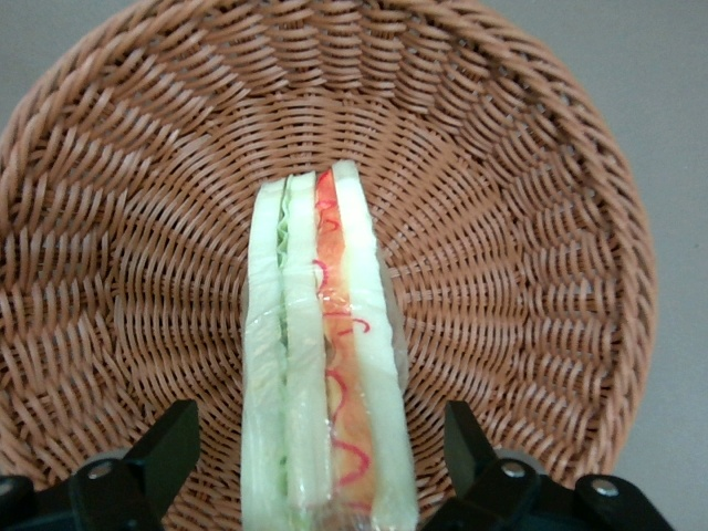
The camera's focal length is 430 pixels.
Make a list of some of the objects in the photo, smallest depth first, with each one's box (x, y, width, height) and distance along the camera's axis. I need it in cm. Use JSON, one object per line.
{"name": "wrapped sandwich", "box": [241, 162, 177, 369], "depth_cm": 12.3}
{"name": "brown wicker basket", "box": [0, 0, 656, 529], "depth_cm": 22.5}

